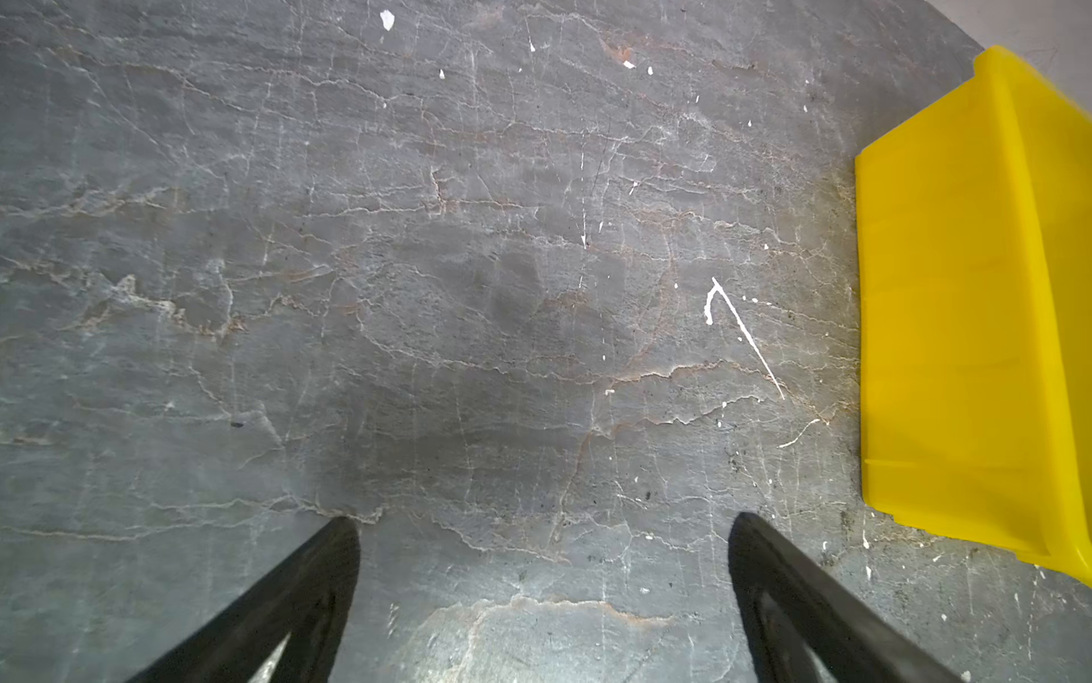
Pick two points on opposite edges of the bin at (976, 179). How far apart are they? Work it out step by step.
True span ~ 22.1 cm
Edge pixels: (973, 75), (973, 540)
Apparent span = 540 - 75 = 465 px
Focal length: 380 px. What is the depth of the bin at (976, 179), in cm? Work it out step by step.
Depth = focal length * true span / apparent span = 380 * 22.1 / 465 = 18.1 cm
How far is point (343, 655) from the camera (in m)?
0.125
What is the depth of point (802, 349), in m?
0.215
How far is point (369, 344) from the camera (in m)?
0.149
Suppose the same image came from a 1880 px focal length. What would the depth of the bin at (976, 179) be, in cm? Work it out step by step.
Depth = focal length * true span / apparent span = 1880 * 22.1 / 465 = 89.4 cm
